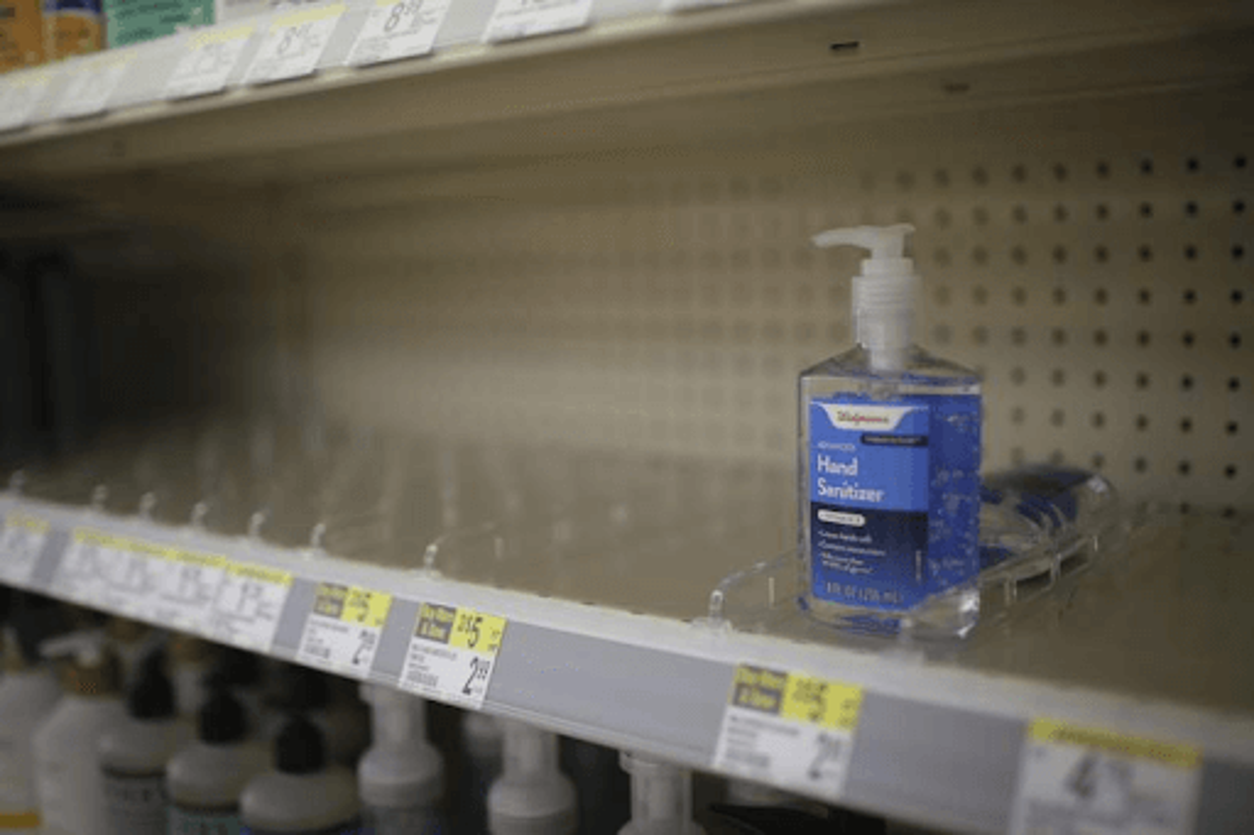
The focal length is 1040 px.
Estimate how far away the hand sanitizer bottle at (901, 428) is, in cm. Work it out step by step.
Endpoints: (888, 224), (888, 626)
Actual size ~ 24.0 cm
Size in the image = 626 - 224 = 402 px
Distance = focal length * actual size / size in the image = 1040 * 24.0 / 402 = 62.1 cm
